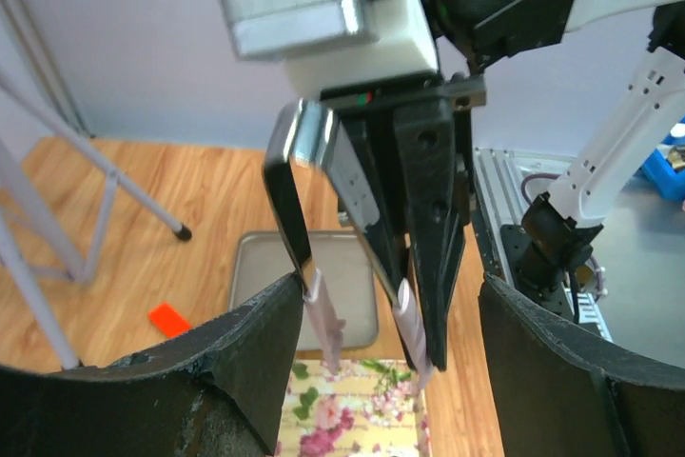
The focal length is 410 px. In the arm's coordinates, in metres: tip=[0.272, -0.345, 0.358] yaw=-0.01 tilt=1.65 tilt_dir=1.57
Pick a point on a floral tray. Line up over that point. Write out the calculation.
Floral tray: at (355, 411)
Where the gripper would land: below the picture
Offset right in the picture ≈ -0.010 m
Offset up in the picture ≈ 0.076 m
Picture right, in the arm's axes = (cos(yaw), sin(yaw)) = (cos(-0.01), sin(-0.01)) = (1.000, -0.010)
Picture up, in the arm's axes = (-sin(yaw), cos(yaw)) = (0.010, 1.000)
Move = offset right × picture right + offset up × picture up = -0.010 × (1.000, -0.010) + 0.076 × (0.010, 1.000) = (-0.009, 0.076) m
New position = tip + move = (0.272, -0.345) + (-0.009, 0.076) = (0.263, -0.269) m
Length of the move = √((-0.009)² + 0.076²) = 0.077 m
Lined up to begin with (within 0.02 m)? 0.077 ≥ 0.02, so no
